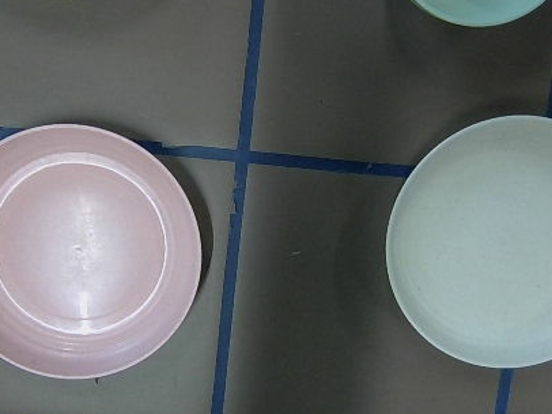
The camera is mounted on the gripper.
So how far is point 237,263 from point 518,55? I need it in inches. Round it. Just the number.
11
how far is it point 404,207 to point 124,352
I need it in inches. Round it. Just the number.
10
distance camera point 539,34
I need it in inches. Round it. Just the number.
20
